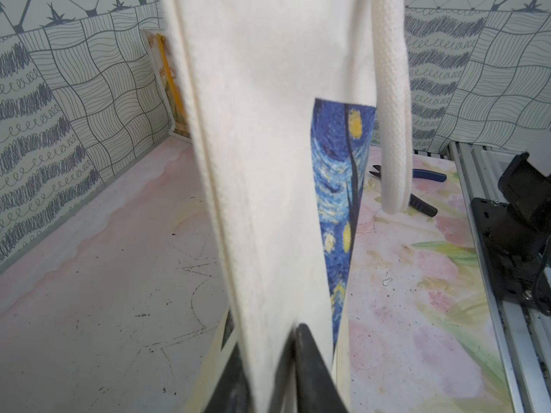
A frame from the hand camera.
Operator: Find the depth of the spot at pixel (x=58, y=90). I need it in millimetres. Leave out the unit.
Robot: 434
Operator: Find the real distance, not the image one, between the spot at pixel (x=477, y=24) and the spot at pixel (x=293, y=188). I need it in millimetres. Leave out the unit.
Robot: 628
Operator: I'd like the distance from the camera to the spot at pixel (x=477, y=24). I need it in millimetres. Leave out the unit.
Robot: 470
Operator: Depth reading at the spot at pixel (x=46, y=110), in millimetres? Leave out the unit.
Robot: 426
